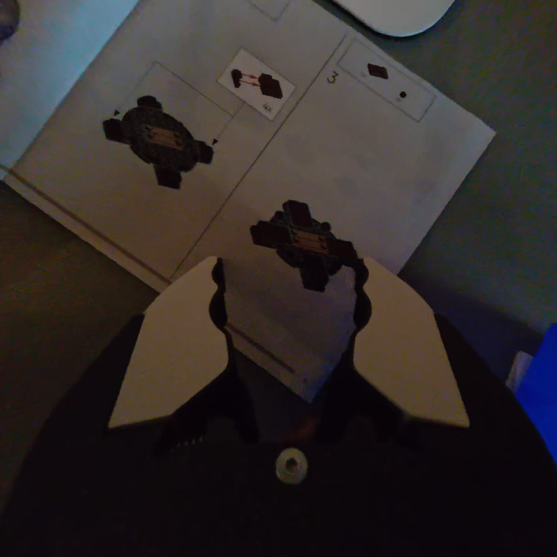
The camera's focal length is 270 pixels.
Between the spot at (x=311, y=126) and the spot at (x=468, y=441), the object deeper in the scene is the spot at (x=311, y=126).
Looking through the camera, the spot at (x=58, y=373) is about 14.7 cm away.
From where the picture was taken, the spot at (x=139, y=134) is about 14.8 cm away.
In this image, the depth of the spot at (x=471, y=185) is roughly 13.9 cm.
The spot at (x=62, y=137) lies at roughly 14.9 cm from the camera.
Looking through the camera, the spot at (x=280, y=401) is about 14.1 cm away.
